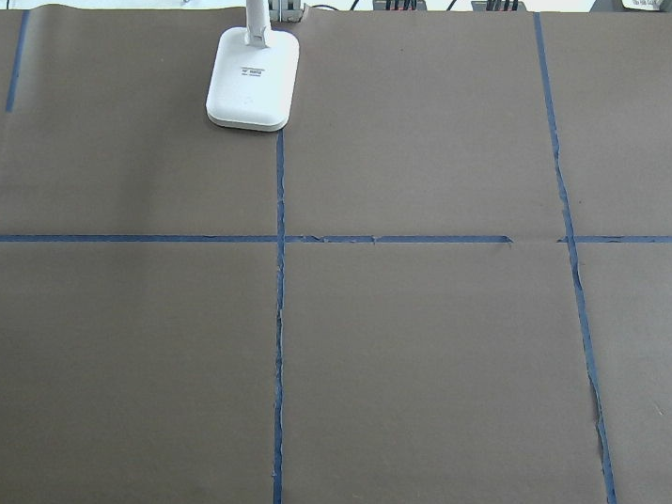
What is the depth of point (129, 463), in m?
0.789
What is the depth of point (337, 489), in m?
0.783
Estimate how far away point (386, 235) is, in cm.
89.8
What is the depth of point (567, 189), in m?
0.930
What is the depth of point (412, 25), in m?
1.030
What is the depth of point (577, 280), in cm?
87.6
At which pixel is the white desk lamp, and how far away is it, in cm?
(251, 86), 95.7 cm
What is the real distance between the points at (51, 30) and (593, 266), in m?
0.875
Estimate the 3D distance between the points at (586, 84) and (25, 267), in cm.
85.3
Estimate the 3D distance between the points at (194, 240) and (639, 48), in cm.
75.4
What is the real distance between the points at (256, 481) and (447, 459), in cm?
23.2
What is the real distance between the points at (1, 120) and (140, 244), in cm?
29.6
